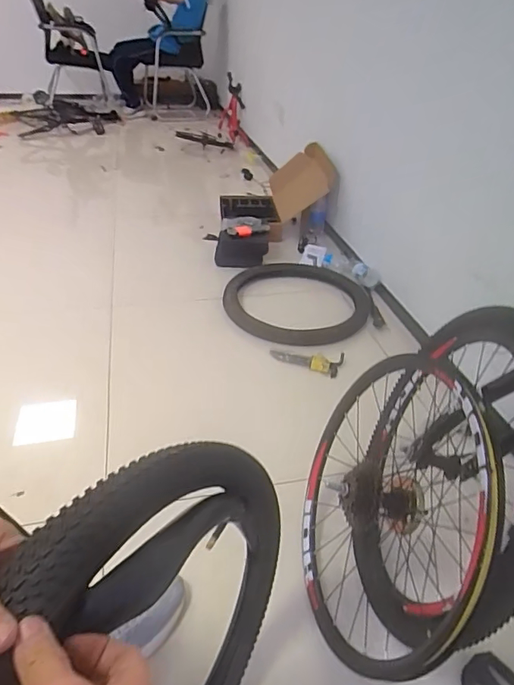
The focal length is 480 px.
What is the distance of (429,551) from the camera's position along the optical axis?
0.774 meters

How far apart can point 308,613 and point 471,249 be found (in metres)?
2.089

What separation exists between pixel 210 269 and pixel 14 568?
1641 millimetres

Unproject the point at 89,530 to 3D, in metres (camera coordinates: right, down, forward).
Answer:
(-0.121, 0.137, 0.347)

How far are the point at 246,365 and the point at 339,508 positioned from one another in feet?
2.015

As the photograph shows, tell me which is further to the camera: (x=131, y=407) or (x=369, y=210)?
(x=369, y=210)

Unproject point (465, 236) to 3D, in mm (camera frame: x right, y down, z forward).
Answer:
(1056, -535, 2417)

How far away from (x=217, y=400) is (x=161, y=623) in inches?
27.26

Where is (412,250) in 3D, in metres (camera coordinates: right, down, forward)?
(0.867, -0.515, 2.674)

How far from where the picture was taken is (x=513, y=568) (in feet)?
1.769

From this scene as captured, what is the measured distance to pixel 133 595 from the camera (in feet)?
1.168

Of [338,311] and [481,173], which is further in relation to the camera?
[481,173]

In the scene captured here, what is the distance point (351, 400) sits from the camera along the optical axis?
2.940 ft

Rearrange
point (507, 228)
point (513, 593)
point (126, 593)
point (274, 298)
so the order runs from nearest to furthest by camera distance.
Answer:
point (126, 593) → point (513, 593) → point (274, 298) → point (507, 228)

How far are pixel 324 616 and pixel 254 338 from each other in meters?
0.823

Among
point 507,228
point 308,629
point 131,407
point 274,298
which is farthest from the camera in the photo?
point 507,228

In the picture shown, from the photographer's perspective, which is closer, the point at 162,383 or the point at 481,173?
the point at 162,383

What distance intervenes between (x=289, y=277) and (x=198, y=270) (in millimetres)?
441

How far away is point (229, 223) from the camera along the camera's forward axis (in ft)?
6.416

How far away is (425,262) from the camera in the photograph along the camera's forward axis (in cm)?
255.0

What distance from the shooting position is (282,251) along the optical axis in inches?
77.92

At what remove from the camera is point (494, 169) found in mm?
2255

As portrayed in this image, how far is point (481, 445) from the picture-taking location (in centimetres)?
56.3
